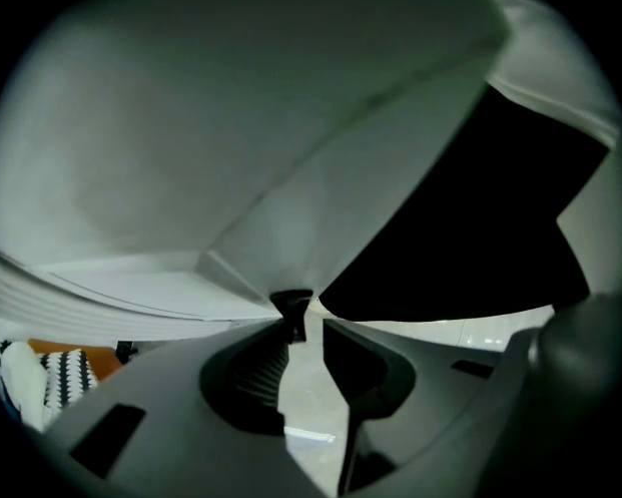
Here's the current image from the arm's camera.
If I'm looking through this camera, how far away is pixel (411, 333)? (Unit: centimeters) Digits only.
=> 54.6
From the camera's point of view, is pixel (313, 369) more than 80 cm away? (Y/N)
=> N
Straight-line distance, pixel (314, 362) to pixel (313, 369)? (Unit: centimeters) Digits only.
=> 2.9
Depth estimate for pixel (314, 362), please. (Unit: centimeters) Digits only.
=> 52.9
